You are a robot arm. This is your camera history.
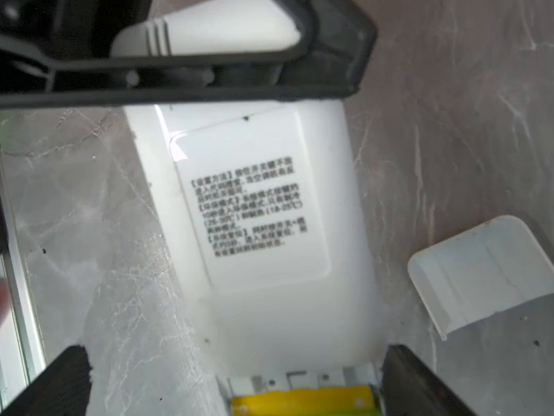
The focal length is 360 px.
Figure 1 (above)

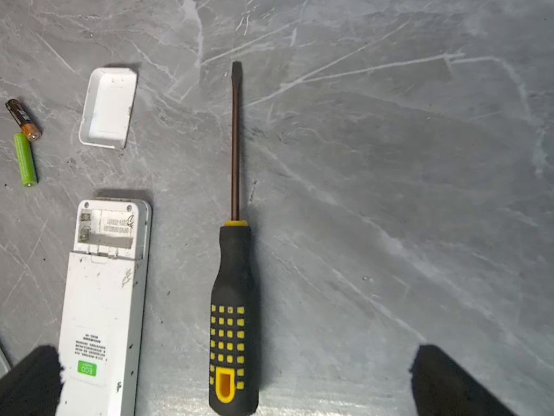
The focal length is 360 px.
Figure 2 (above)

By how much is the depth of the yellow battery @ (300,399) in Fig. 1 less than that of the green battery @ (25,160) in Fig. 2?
18.5 cm.
